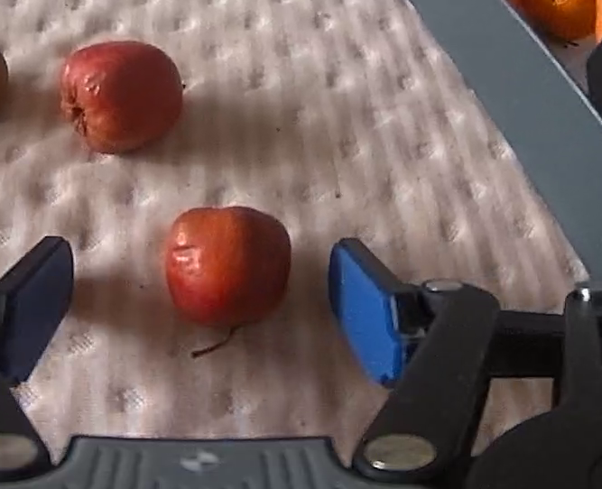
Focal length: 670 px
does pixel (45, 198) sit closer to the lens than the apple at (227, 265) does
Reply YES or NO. NO
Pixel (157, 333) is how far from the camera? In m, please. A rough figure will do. Somewhere near 0.16 m.
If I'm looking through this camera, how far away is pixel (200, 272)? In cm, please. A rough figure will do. Somewhere near 15 cm.
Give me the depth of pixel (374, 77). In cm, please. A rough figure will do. About 22 cm.
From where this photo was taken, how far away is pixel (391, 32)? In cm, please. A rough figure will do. Around 24 cm.
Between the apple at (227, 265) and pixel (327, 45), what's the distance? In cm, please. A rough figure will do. The distance is about 11 cm.
